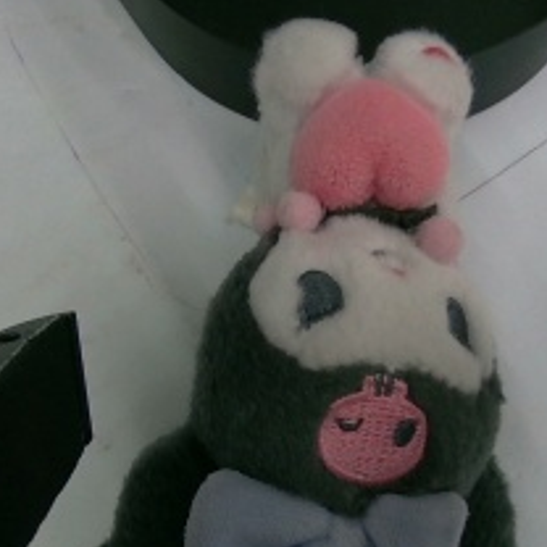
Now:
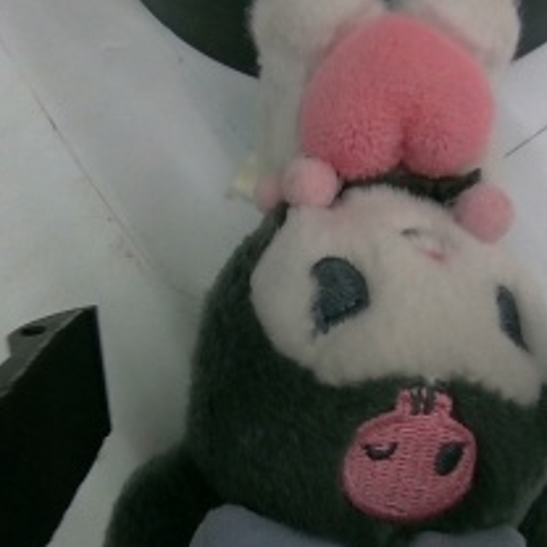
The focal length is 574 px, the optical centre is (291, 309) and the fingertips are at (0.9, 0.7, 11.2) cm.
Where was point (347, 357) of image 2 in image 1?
[324, 348]
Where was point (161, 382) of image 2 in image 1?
[165, 379]
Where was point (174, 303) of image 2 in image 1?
[178, 312]
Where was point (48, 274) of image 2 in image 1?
[67, 285]
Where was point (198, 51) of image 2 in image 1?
[205, 96]
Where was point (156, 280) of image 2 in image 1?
[162, 292]
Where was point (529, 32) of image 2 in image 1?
[480, 96]
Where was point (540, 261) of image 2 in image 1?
[497, 282]
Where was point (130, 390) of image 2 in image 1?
[136, 386]
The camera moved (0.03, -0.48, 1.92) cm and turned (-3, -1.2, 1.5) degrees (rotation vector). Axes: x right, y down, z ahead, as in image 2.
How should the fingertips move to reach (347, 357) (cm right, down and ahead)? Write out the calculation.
Match in image 1: (324, 348)
Lens distortion: small
With the camera's turn undone = (324, 348) rotated by (3, 1.2, -1.5) degrees = (337, 317)
Disparity in y = 317 - 357 = -40 px
Pixels from centre = 317 - 309 = 8 px
Depth = (focal length * move down - pixels from centre * move ahead) / disparity = (574 * (-0.48) - 8 * 1.92) / (-40) = (-275.52 - 15.36) / (-40) = -290.88 / (-40) = 7.3 cm
Right of the camera = (x - centre x) * depth / focal length = (347 - 291) * 7.3 / 574 = 0.7 cm
Down from the camera = (y - centre y) * depth / focal length = (357 - 309) * 7.3 / 574 = 0.6 cm
Offset = (right, down, depth) - fingertips = (0.7, 0.6, 7.3) - (0.9, 0.7, 11.2) = (-0.2, -0.1, -3.9) cm
Would the fingertips close on that exact spot? maybe
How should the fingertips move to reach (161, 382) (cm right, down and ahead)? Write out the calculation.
Match in image 1: (165, 379)
Lens distortion: small
With the camera's turn undone = (165, 379) rotated by (3, 1.2, -1.5) degrees = (180, 352)
Disparity in y = 352 - 382 = -30 px
Pixels from centre = 352 - 309 = 43 px
Depth = (focal length * move down - pixels from centre * move ahead) / disparity = (574 * (-0.48) - 43 * 1.92) / (-30) = (-275.52 - 82.56) / (-30) = -358.08 / (-30) = 11.9 cm
Right of the camera = (x - centre x) * depth / focal length = (161 - 291) * 11.9 / 574 = -2.7 cm
Down from the camera = (y - centre y) * depth / focal length = (382 - 309) * 11.9 / 574 = 1.5 cm
Offset = (right, down, depth) - fingertips = (-2.7, 1.5, 11.9) - (0.9, 0.7, 11.2) = (-3.6, 0.8, 0.7) cm
Would the fingertips close on that exact spot? maybe
